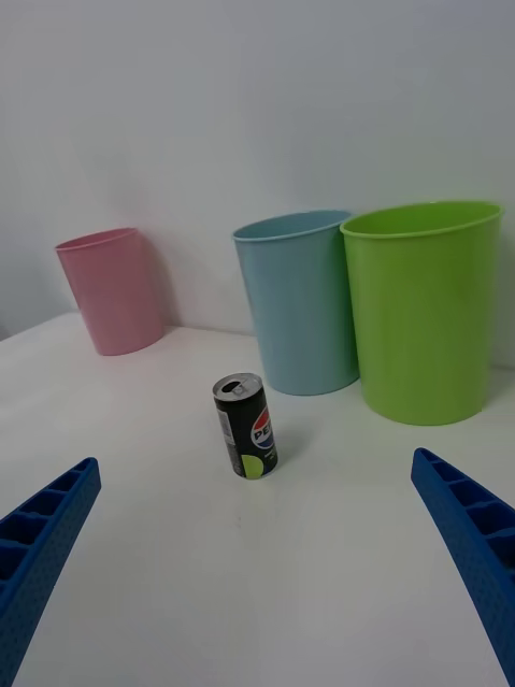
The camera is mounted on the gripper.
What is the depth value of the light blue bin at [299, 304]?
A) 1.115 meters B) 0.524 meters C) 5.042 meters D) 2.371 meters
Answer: B
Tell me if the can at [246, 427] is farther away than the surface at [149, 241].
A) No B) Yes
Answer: A
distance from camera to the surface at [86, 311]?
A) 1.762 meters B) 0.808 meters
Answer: B
